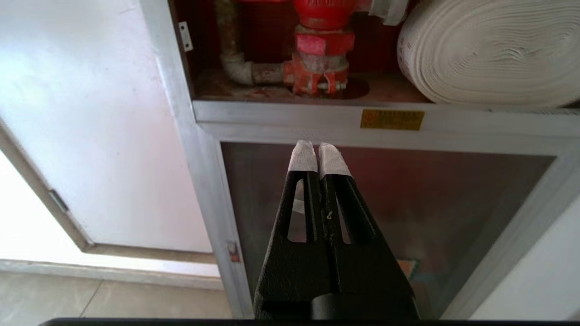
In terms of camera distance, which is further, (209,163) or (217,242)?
(217,242)

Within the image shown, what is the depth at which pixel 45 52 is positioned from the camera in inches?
26.80

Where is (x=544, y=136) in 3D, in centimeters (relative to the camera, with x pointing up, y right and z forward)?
(3.5, 39.1, 45.0)

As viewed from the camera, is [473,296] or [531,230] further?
[473,296]

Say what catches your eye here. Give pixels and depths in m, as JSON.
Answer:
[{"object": "valve", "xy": [324, 41], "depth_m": 0.436}, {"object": "smaller dark pane", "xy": [430, 204], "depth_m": 0.569}]

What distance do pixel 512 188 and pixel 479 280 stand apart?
303 millimetres

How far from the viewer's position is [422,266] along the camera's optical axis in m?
0.705

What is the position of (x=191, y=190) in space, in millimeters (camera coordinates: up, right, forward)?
(-94, -309, 926)

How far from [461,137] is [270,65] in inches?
13.13

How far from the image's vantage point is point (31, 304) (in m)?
1.197

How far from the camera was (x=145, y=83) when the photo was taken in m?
0.706

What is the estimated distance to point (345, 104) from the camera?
456mm

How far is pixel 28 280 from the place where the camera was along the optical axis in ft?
4.167

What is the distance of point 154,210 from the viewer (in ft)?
3.299

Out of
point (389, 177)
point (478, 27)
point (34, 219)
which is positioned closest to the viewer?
point (478, 27)

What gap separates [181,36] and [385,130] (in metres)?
0.334

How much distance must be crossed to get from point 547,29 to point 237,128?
460 mm

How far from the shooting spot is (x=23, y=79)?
2.405 feet
